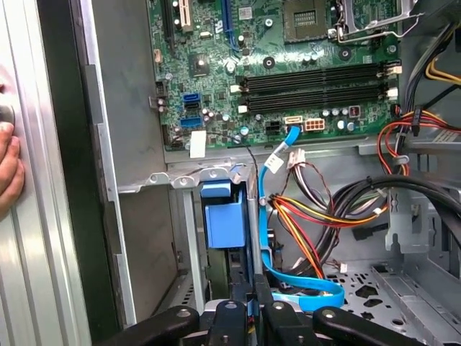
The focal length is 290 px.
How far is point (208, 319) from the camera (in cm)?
11.0
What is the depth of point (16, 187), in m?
0.34
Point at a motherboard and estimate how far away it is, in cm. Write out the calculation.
Position in the image: (248, 70)
Edges: (155, 75), (399, 63)
Apparent size = √((399 - 155)² + (75 - 63)²) = 244 px
Physical size ≈ 24.4 cm
Depth = focal length × physical size / apparent size = 290 × 24.4 / 244 = 29.0 cm
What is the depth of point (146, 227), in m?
0.26
